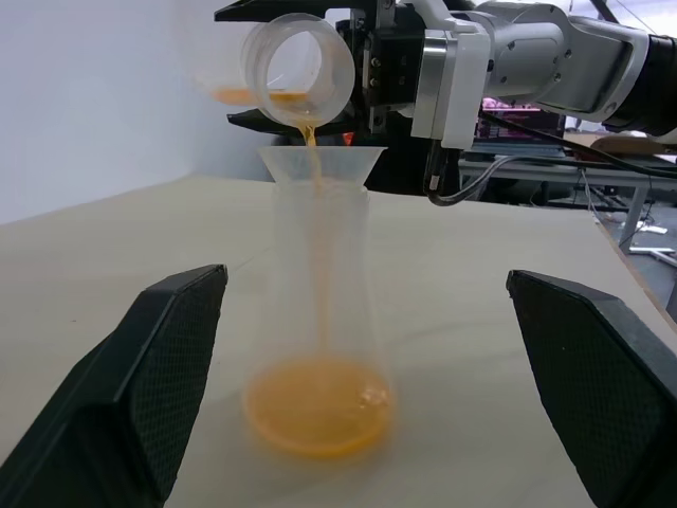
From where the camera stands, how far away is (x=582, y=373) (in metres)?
0.073

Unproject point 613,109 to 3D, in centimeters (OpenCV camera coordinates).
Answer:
(17.7, -9.4, 26.5)

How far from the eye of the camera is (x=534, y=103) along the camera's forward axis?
0.266 meters

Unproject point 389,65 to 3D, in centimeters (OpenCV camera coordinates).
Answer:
(2.5, -9.2, 20.0)

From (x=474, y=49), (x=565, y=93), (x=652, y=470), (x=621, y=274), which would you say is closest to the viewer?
(x=652, y=470)

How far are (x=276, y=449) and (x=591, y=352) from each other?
0.193 metres

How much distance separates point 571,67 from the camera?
0.822ft

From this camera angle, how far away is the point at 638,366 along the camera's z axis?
6.1 centimetres

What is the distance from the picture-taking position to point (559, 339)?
0.264 ft

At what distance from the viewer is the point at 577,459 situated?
7.4 centimetres

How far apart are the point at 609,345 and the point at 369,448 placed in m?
0.186

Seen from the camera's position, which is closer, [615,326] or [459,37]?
[615,326]

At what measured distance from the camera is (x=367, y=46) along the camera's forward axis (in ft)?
0.681

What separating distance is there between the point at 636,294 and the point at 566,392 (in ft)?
1.403

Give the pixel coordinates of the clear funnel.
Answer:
(325, 160)

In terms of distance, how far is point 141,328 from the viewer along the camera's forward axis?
66 mm

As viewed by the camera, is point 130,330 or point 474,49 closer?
point 130,330

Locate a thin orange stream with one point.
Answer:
[314,201]
